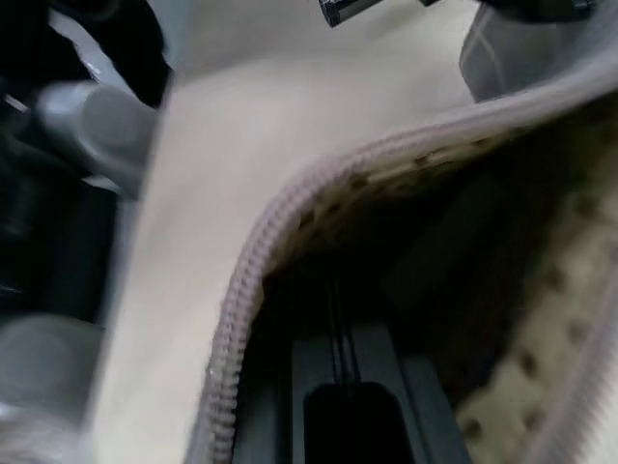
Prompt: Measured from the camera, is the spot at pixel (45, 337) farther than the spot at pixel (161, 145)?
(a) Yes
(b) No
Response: (a)

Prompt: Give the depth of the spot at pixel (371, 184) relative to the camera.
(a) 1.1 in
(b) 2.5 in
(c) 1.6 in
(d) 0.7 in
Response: (b)

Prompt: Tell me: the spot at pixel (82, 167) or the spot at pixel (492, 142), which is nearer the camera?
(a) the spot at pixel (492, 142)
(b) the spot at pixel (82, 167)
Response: (a)

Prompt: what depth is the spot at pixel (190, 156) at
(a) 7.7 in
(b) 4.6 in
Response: (a)

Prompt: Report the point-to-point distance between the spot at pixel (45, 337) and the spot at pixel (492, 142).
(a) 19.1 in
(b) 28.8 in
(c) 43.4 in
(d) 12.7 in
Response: (d)

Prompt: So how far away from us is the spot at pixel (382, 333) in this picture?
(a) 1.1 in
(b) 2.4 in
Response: (b)

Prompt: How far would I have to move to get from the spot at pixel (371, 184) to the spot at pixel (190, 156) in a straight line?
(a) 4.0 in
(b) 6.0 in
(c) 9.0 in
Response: (b)

